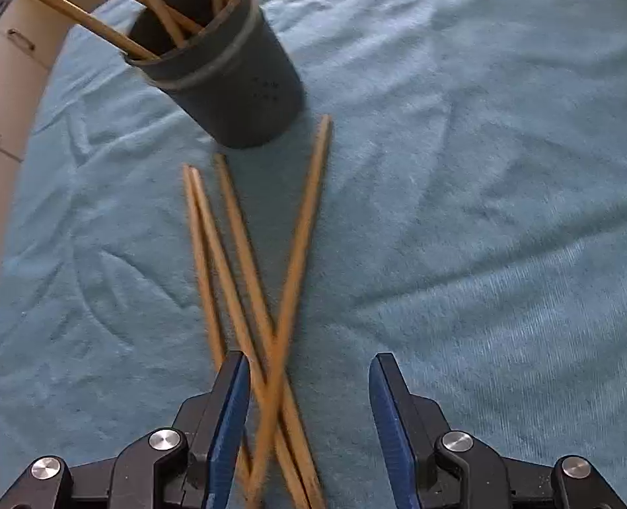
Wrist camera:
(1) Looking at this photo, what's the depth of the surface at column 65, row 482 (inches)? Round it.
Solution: It's 2 in away.
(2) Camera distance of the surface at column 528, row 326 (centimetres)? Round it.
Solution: Approximately 17 cm.
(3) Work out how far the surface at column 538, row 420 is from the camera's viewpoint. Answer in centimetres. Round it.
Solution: Somewhere near 16 cm.
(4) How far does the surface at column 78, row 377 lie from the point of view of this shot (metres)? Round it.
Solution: Maybe 0.26 m.
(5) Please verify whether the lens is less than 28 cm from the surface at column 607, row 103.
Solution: Yes
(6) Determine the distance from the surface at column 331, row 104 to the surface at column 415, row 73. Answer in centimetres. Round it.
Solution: It's about 6 cm.
